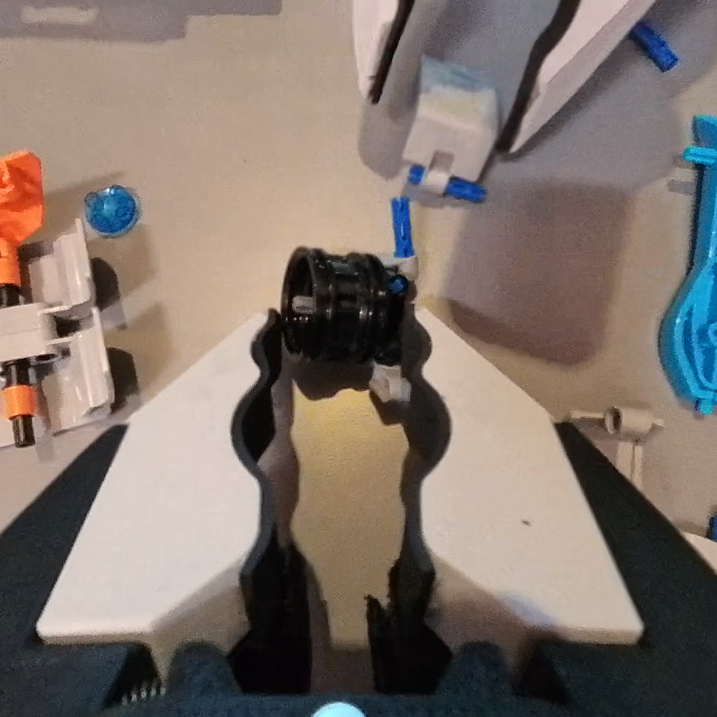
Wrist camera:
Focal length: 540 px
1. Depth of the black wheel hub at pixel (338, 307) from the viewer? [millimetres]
135
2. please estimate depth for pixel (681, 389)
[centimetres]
15.6
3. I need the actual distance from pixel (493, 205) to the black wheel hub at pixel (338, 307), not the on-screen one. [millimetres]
72
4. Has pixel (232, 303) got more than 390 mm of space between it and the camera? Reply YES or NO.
NO.
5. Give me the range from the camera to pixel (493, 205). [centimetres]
17.4
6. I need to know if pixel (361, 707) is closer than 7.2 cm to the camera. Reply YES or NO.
YES.
